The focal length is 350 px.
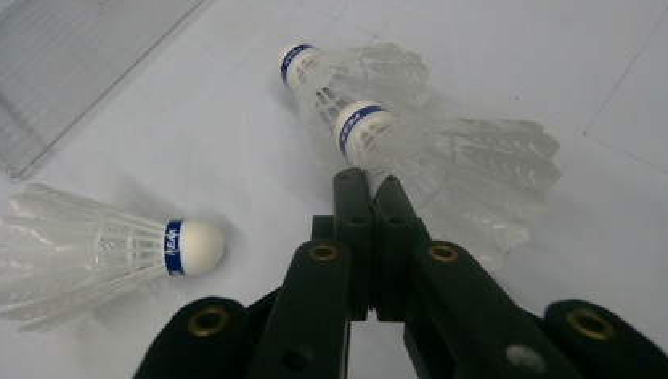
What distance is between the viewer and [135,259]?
146 millimetres

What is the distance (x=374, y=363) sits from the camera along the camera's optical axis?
0.142 m

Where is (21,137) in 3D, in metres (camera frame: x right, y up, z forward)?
(-0.203, 0.034, 0.225)

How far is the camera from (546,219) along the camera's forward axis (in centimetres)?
15.1

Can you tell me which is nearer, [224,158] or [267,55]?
[224,158]

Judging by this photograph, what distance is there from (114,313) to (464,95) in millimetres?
207

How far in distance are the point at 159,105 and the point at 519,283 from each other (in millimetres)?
218

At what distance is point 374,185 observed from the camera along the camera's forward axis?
0.113 m

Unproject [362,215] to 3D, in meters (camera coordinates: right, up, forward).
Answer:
(0.007, -0.007, 0.086)

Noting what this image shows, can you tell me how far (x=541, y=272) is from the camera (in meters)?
0.143

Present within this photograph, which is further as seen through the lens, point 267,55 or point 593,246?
point 267,55

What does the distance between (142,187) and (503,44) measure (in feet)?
0.701

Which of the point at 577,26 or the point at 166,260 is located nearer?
the point at 166,260

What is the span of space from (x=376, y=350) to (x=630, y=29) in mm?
202

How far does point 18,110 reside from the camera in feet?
0.770

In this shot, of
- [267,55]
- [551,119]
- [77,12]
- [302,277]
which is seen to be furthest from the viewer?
[77,12]

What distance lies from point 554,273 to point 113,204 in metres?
0.223

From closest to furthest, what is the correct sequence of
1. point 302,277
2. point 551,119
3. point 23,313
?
point 302,277
point 23,313
point 551,119

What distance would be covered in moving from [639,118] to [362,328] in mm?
159

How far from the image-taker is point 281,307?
0.195 ft

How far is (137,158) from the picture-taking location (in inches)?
8.01

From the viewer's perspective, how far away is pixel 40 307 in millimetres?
134

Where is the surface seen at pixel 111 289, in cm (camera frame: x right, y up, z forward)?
(-9.4, -4.2, 14.6)
